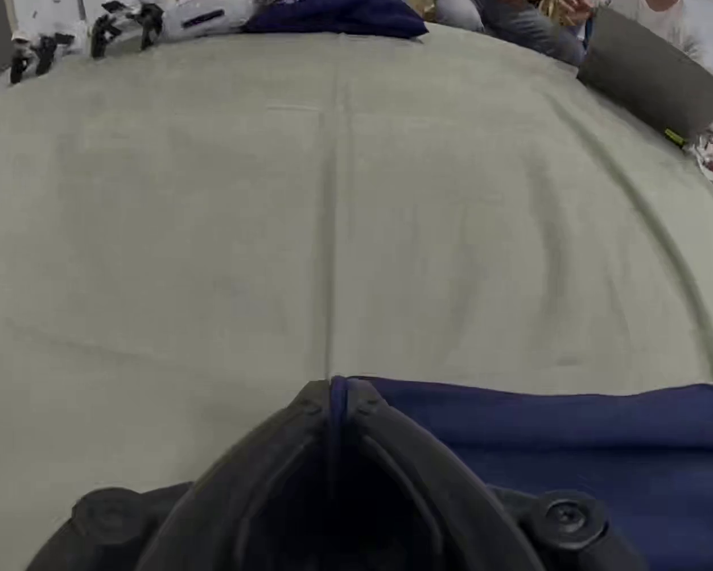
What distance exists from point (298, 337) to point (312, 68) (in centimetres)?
32.8

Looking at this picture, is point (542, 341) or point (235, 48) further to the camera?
point (235, 48)

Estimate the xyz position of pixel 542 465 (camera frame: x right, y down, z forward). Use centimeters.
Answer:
(8.0, 8.0, 11.4)

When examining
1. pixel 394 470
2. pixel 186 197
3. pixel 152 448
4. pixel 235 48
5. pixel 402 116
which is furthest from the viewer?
pixel 235 48

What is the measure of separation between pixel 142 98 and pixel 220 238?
0.828ft

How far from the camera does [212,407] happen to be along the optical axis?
0.392 feet

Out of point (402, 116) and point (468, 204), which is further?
point (402, 116)

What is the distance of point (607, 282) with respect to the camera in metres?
0.176

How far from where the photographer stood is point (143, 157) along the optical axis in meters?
0.200

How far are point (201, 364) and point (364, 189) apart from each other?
13.9cm

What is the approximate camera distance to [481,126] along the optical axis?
0.886 feet

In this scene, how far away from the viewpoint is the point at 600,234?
20.2 centimetres

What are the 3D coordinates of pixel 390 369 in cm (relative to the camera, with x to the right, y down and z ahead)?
(1.4, 3.6, 13.5)

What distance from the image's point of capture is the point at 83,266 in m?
0.144

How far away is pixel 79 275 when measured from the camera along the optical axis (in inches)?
5.53

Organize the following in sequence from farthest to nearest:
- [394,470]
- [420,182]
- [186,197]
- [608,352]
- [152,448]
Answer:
[420,182] → [186,197] → [608,352] → [152,448] → [394,470]

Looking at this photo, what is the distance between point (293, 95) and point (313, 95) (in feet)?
0.065

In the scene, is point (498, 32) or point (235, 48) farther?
point (498, 32)

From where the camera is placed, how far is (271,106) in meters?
0.252

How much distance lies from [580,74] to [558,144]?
0.468 metres

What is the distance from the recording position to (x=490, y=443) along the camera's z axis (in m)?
0.116

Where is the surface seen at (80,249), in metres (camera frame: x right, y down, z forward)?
(-0.169, -0.017, 0.149)

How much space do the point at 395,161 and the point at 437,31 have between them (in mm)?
571
